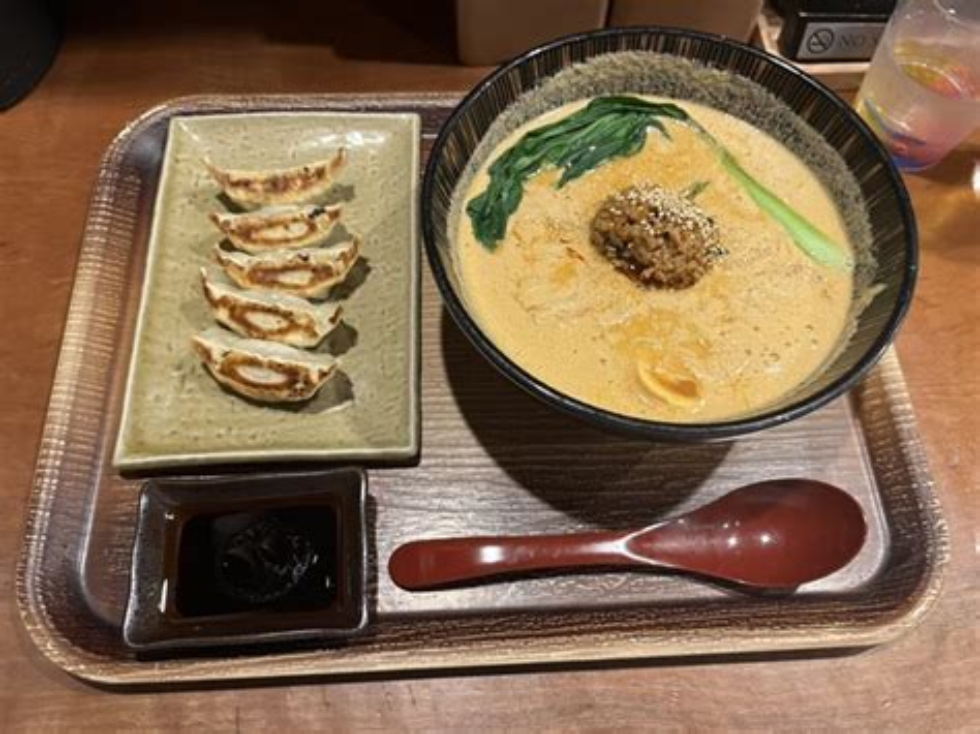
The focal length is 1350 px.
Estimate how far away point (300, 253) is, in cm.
64.1
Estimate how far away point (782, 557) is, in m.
0.563
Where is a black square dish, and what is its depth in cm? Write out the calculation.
Position in the image: (249, 561)
Edge pixels: (131, 582), (366, 536)
Size in the image = √((366 - 131)² + (582 - 536)²) = 239 px
True size ≈ 9.9 cm
Distance = focal length × true size / size in the image = 1350 × 9.9 / 239 = 55.9 cm
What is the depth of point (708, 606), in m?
0.562
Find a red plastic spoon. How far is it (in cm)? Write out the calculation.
Position in the image: (687, 542)
Edge pixels: (389, 567), (865, 526)
Size in the image = √((865 - 389)² + (567 - 526)²) = 478 px
True size ≈ 20.0 cm
Distance = focal length × true size / size in the image = 1350 × 20.0 / 478 = 56.5 cm
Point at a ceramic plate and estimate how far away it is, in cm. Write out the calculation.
Position in the image: (366, 300)
Edge pixels: (230, 462), (342, 114)
Size in the image = √((342 - 230)² + (462 - 114)²) = 366 px
True size ≈ 17.2 cm
Distance = focal length × true size / size in the image = 1350 × 17.2 / 366 = 63.4 cm
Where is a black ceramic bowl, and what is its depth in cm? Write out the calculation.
Position in the image: (724, 92)
Edge pixels: (455, 112), (914, 257)
Size in the image = √((914 - 455)² + (257 - 112)²) = 481 px
True size ≈ 22.4 cm
Distance = focal length × true size / size in the image = 1350 × 22.4 / 481 = 62.9 cm
